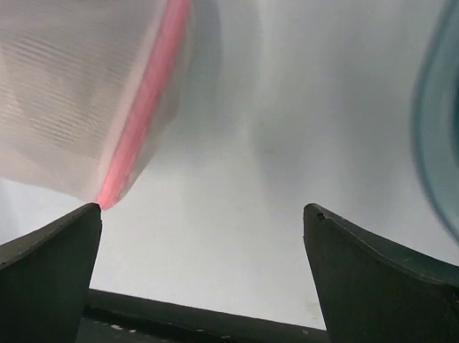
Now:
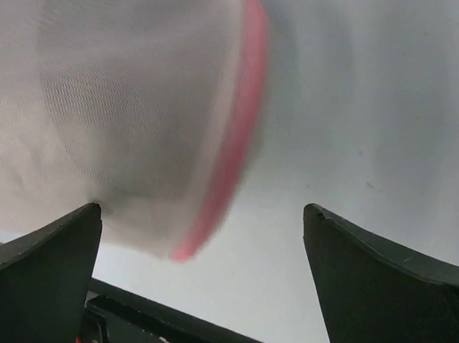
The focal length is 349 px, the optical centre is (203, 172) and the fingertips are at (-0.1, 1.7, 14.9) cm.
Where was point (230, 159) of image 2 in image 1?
[141, 117]
